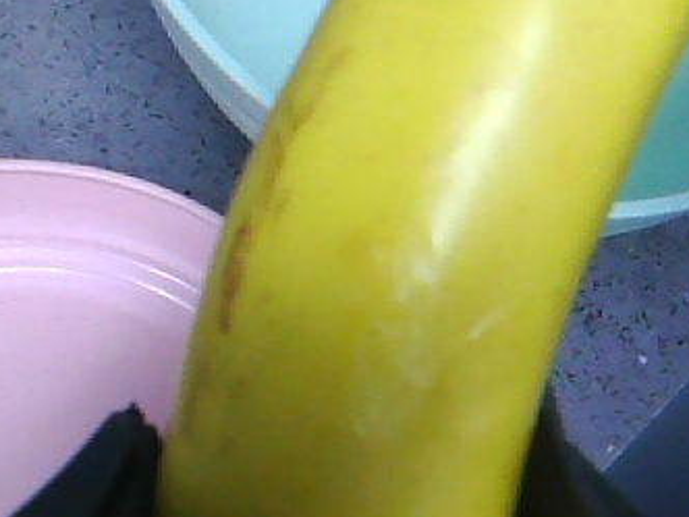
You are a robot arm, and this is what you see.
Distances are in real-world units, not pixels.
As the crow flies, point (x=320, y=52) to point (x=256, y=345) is 31 mm.
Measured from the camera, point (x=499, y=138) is 97 mm away.
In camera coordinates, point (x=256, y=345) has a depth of 96 mm.
